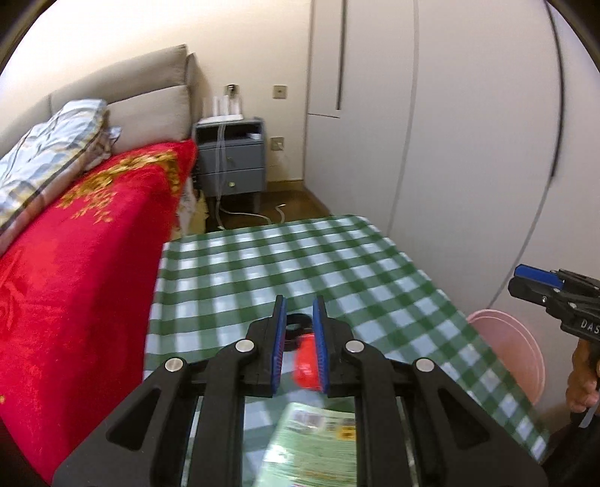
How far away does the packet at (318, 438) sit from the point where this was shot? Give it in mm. About 159 millimetres
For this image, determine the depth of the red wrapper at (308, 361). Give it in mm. About 222 millimetres
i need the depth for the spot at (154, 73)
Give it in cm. About 69.7 centimetres
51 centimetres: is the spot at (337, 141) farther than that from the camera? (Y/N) Y
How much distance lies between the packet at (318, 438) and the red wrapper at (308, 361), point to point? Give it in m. About 0.086 metres
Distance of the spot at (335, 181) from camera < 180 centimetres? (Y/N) Y
